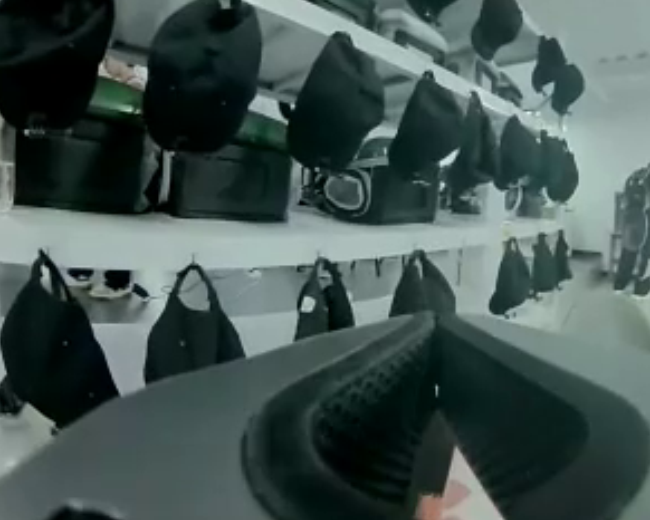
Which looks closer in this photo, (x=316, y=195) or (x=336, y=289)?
(x=336, y=289)

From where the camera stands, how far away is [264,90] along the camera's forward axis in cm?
106.7

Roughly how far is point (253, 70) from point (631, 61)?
4168mm

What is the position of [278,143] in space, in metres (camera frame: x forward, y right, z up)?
(0.738, -0.113, 0.252)

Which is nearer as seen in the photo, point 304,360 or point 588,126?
point 304,360

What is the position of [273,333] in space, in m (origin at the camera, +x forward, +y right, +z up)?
(1.049, -0.151, -0.215)

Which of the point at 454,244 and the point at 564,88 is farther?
the point at 564,88

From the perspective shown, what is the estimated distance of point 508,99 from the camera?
45.44 inches

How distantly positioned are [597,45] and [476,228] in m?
3.31

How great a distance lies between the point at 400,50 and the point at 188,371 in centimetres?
69.6

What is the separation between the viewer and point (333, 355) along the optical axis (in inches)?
3.69

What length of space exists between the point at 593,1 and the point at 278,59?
2.80m

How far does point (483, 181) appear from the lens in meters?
0.80

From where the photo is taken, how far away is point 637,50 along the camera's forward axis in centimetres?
200.4

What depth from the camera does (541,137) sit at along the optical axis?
103.7 centimetres

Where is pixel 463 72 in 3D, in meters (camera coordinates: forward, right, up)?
(0.904, 0.433, 0.600)

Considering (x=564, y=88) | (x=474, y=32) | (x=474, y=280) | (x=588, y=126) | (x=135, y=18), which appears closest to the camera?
(x=135, y=18)

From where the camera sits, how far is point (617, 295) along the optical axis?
0.93 metres

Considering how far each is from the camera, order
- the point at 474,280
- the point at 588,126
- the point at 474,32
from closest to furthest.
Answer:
the point at 474,32
the point at 474,280
the point at 588,126

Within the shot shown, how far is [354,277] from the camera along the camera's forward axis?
3.18m

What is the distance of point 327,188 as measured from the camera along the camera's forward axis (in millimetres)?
971

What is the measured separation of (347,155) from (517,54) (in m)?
1.26

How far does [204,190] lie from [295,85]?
54.1cm
